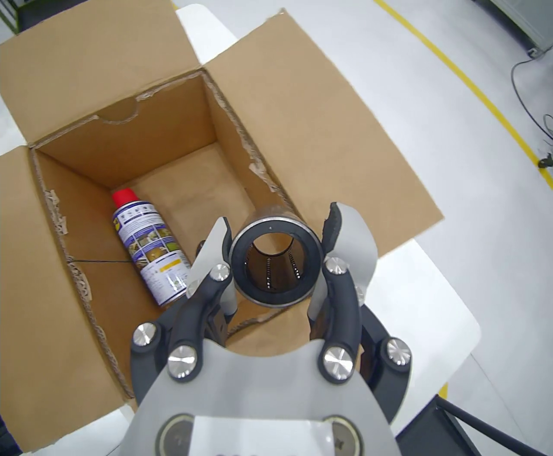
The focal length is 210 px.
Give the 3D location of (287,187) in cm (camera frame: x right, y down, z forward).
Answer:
(2.0, -3.5, 22.3)

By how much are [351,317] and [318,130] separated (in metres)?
0.204

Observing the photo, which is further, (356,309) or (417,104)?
(417,104)

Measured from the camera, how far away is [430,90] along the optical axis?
1.371m

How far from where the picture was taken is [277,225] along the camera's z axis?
0.109 m

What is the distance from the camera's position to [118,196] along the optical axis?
12.55 inches

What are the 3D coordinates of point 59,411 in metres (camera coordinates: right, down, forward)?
(-0.192, 0.178, 0.161)

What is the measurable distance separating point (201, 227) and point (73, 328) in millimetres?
215

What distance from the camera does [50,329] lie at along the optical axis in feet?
0.583

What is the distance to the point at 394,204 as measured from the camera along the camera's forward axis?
20.5 cm

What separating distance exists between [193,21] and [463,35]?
2592 mm

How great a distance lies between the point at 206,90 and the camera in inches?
10.92

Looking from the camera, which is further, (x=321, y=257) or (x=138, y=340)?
(x=321, y=257)

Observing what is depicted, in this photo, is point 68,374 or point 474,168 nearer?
point 68,374

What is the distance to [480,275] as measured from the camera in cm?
105.7

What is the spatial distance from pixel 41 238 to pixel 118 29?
0.254 m

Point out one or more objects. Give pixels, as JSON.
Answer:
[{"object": "hollow metal sleeve", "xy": [276, 267]}]

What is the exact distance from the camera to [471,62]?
59.98 inches
